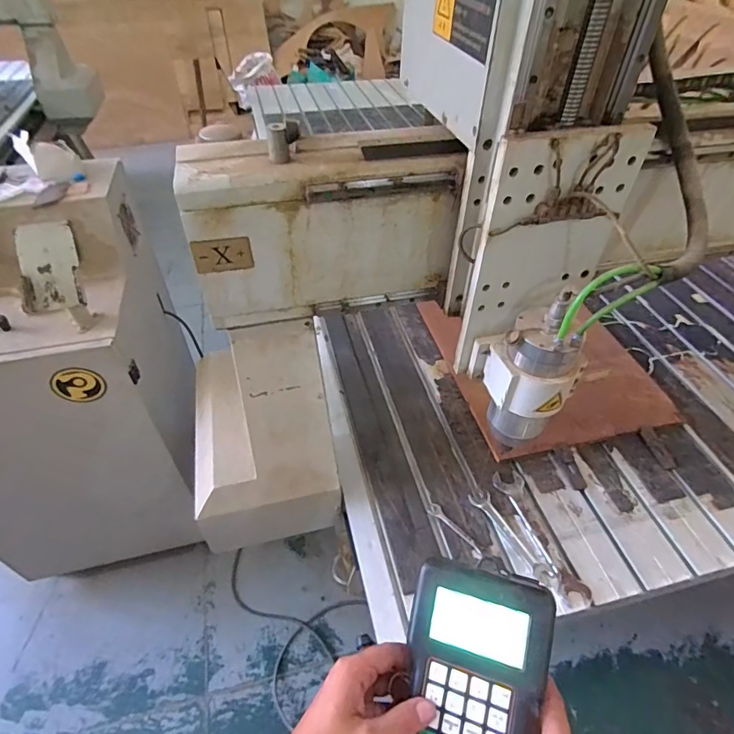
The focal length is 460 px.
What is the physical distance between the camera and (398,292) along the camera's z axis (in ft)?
2.559

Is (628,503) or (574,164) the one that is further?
(628,503)

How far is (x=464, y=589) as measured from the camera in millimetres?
371

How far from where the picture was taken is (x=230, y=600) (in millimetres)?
1440

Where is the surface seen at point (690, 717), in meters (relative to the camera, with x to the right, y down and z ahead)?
(0.883, 0.954, 1.255)

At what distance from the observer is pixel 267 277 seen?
0.713 meters

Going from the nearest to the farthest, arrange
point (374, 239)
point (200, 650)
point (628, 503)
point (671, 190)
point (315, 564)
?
point (374, 239), point (671, 190), point (628, 503), point (200, 650), point (315, 564)

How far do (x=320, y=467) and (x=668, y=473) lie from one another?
692 millimetres

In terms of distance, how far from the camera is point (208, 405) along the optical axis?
93.7 cm

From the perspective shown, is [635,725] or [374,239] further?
[635,725]

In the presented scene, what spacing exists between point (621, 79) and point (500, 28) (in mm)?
161

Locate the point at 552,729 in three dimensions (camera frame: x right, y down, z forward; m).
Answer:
(0.135, 0.264, 0.335)

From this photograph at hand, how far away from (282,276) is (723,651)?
163.6 centimetres

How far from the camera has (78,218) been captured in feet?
3.281

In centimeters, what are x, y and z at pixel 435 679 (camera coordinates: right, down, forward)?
(5.4, 24.6, 36.3)

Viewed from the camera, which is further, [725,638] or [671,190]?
[725,638]

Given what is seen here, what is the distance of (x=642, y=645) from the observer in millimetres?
1358

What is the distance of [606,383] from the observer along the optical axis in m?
1.086

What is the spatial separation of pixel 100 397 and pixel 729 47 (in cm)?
283.8

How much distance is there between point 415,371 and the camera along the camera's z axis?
43.70 inches

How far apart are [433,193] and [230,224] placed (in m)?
0.295

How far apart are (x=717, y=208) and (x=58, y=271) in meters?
1.193

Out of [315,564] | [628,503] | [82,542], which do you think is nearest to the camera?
[628,503]
